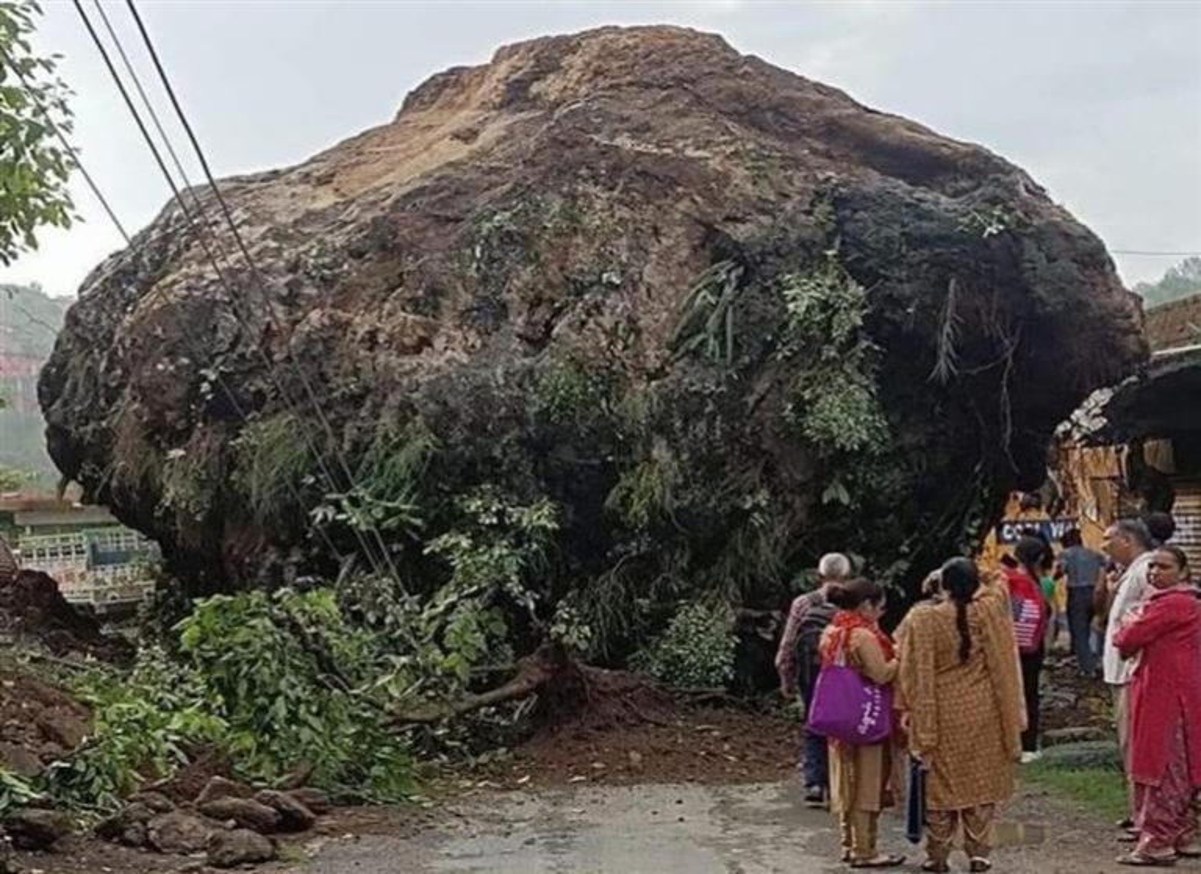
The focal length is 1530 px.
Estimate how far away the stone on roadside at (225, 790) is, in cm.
853.1
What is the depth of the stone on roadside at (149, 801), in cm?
821.1
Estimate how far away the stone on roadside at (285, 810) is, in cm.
834.4
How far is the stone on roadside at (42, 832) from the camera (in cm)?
743.0
